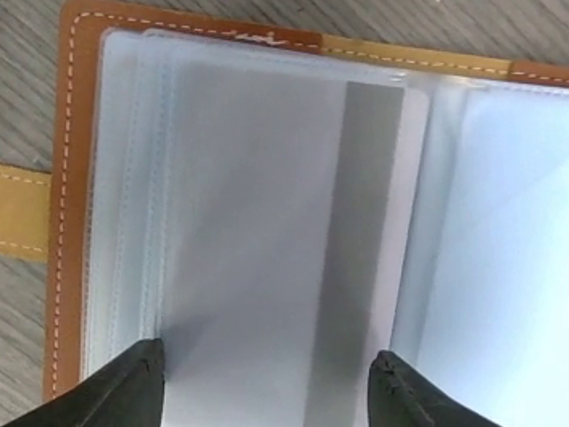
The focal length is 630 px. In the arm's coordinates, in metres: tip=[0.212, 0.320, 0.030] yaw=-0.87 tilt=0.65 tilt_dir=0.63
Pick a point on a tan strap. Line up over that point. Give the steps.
Tan strap: at (2, 202)
Where the gripper would land: (262, 353)
Error right in the image ≈ -0.061 m
Error up in the image ≈ 0.037 m
Image right, in the arm's axes = (cos(yaw), sin(yaw)) = (cos(-0.87), sin(-0.87)) = (0.645, -0.764)
Image up, in the arm's axes = (-sin(yaw), cos(yaw)) = (0.764, 0.645)
Move = error right × image right + error up × image up = -0.061 × (0.645, -0.764) + 0.037 × (0.764, 0.645) = (-0.011, 0.070) m
New position = tip + move = (0.212, 0.320) + (-0.011, 0.070) = (0.201, 0.390) m
Length of the move = √((-0.011)² + 0.070²) = 0.071 m
Lined up to begin with (within 0.02 m)? 0.071 ≥ 0.02, so no
